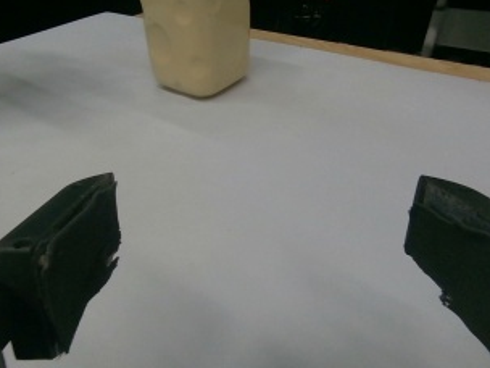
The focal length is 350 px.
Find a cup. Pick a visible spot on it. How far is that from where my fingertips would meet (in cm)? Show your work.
Where the fingertips would meet: at (254, 201), depth ≈ 11.2 cm
Cup: at (197, 33), depth ≈ 29.9 cm
Ahead = object depth − fingertip depth = 29.9 − 11.2 = 18.7 cm
Right of the fingertips ≈ -3.3 cm
Down from the fingertips ≈ -13.0 cm
Total distance = √(ahead² + right² + down²) = √(18.7² + (-3.3)² + (-13.0)²) = 23.0 cm
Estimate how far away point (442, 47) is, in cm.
145.5
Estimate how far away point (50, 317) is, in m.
0.063
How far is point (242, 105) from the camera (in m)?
0.332
